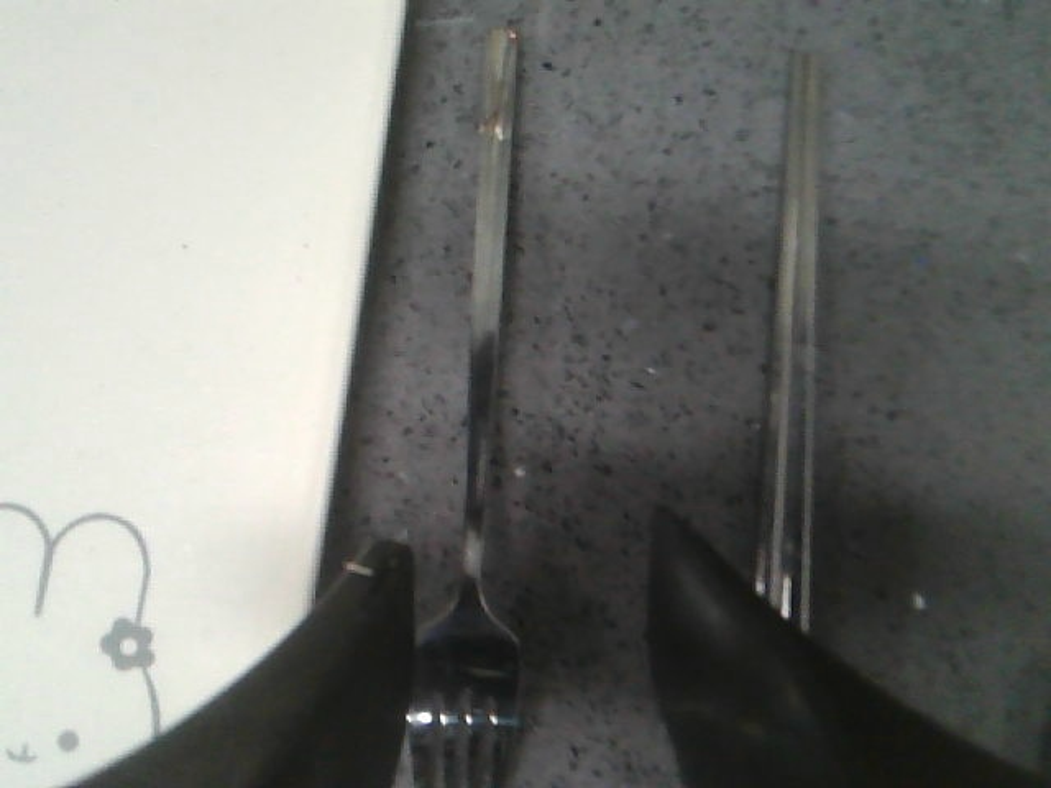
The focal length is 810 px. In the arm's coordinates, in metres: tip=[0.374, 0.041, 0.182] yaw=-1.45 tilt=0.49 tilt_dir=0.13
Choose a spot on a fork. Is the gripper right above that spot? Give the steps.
Fork: at (462, 718)
Where the gripper would land: (542, 553)
Offset right in the picture ~ -0.018 m
Offset up in the picture ~ -0.034 m
Picture right, in the arm's axes = (cos(yaw), sin(yaw)) = (cos(-1.45), sin(-1.45)) = (0.121, -0.993)
Picture up, in the arm's axes = (-sin(yaw), cos(yaw)) = (0.993, 0.121)
Move = offset right * picture right + offset up * picture up = -0.018 * (0.121, -0.993) + (-0.034) * (0.993, 0.121) = (-0.036, 0.014) m
Goal = tip + move = (0.374, 0.041) + (-0.036, 0.014) = (0.338, 0.055) m
Length of the move = sqrt((-0.036)**2 + 0.014**2) = 0.039 m
Lined up (within 0.02 m)? 0.039 >= 0.02, so no
